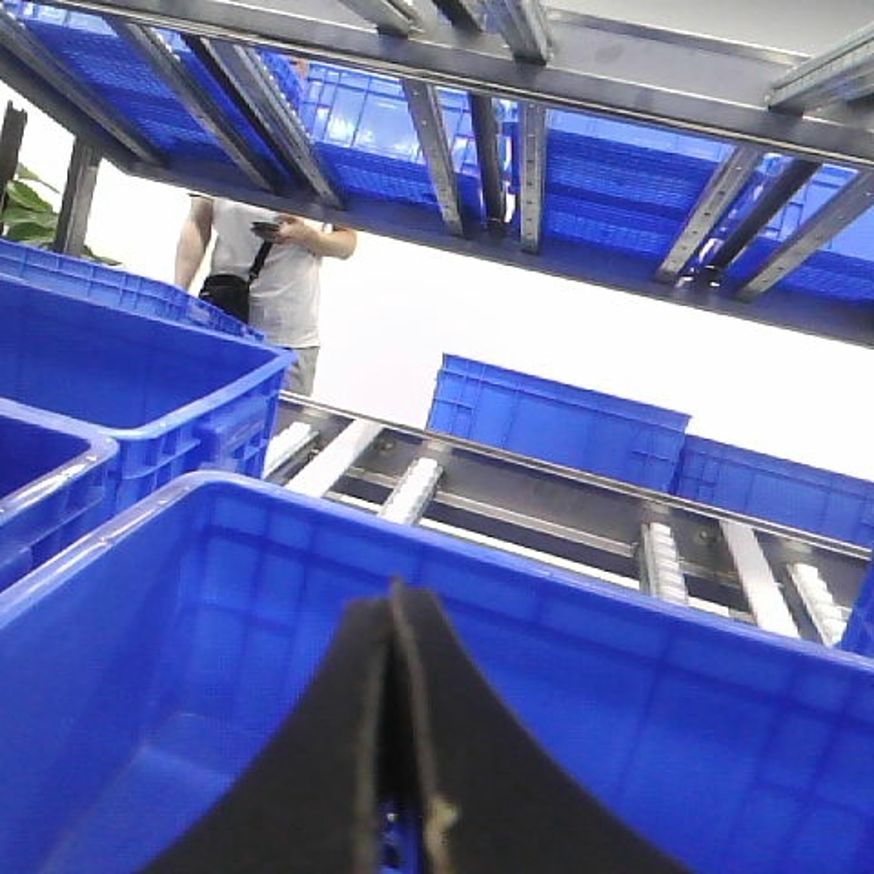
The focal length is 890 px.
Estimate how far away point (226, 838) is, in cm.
6.6
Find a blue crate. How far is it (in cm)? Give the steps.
Location: (583, 428)
Opposite edges: (435, 392), (677, 453)
Apparent span = sqrt((677 - 435)**2 + (453 - 392)**2) = 250 px
Real span ~ 42.2 cm
Depth = focal length * real span / apparent span = 890 * 42.2 / 250 = 150.2 cm
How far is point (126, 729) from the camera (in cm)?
49.9
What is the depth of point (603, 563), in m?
1.145
